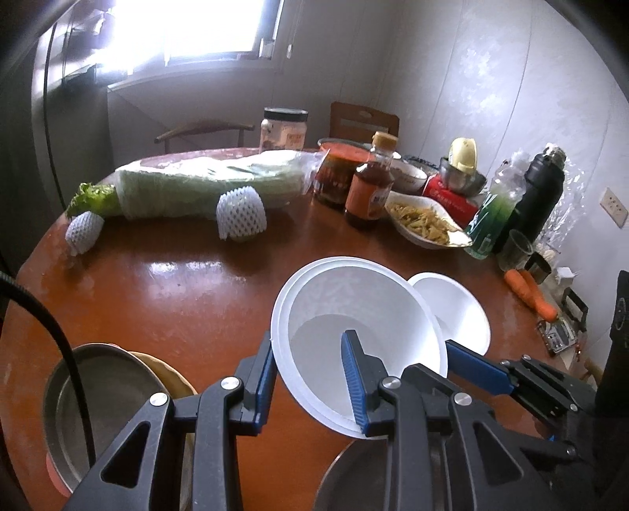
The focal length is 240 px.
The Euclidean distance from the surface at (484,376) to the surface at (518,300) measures 36.3 cm.
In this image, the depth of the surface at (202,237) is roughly 30.0 cm.
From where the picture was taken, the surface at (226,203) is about 26.2 cm away.
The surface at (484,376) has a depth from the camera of 11.0 cm.
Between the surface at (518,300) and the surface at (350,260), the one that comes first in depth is the surface at (350,260).
